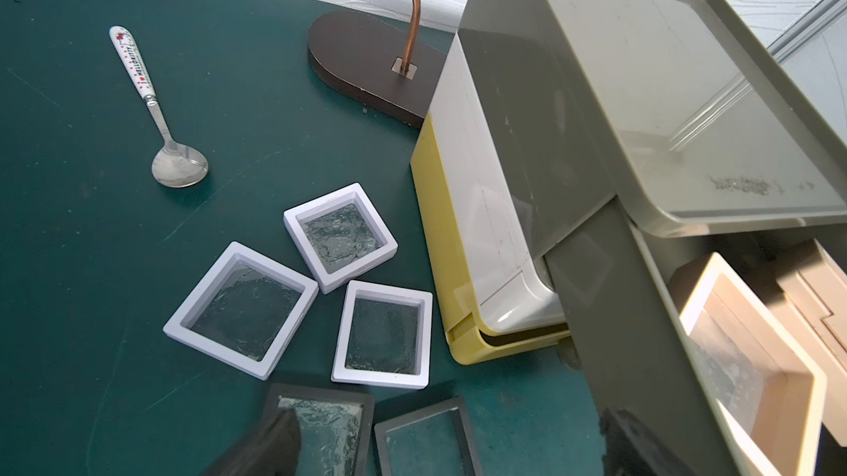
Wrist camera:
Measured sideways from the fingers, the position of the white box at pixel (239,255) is 15.4 cm to the left.
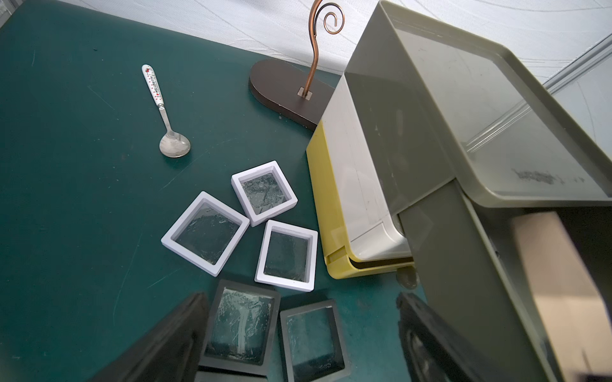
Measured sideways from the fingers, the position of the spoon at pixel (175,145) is 16.9 cm to the left.
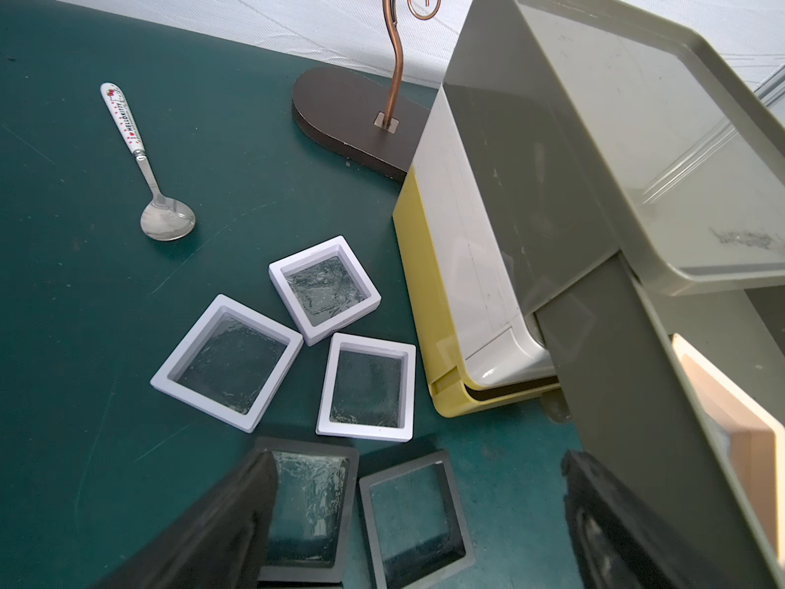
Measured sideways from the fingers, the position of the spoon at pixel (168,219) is 19.8 cm to the left.
